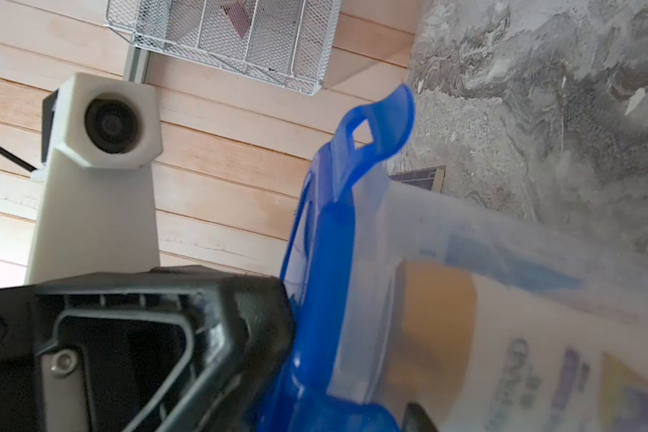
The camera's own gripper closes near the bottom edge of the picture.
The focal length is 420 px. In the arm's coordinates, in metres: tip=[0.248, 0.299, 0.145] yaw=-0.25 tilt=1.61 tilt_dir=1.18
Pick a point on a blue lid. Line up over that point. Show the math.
Blue lid: pixel (321, 315)
Going straight down, the gripper lands at: (327, 430)
Offset right in the picture ≈ 0.025 m
Offset up in the picture ≈ 0.001 m
Picture right, in the arm's axes = (cos(yaw), sin(yaw)) = (cos(-0.25), sin(-0.25)) = (0.969, -0.247)
Picture up, in the arm's axes = (-sin(yaw), cos(yaw)) = (0.247, 0.969)
Move = offset right × picture right + offset up × picture up = 0.025 × (0.969, -0.247) + 0.001 × (0.247, 0.969) = (0.024, -0.005) m
Goal = tip + move = (0.248, 0.299) + (0.024, -0.005) = (0.272, 0.294) m
Length of the move = √(0.024² + (-0.005)²) = 0.025 m
Lined up before the move (within 0.02 m)? 0.025 ≥ 0.02, so no
